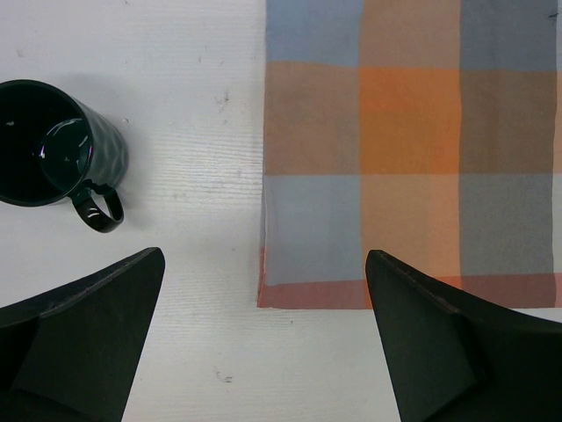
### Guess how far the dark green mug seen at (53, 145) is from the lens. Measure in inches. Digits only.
12.2

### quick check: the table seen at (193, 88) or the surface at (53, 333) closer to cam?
surface at (53, 333)

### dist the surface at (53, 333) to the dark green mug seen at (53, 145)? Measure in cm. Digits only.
29.5

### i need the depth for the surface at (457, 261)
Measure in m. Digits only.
0.347

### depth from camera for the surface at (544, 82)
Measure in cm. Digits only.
34.7

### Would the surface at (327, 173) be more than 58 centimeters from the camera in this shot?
No.

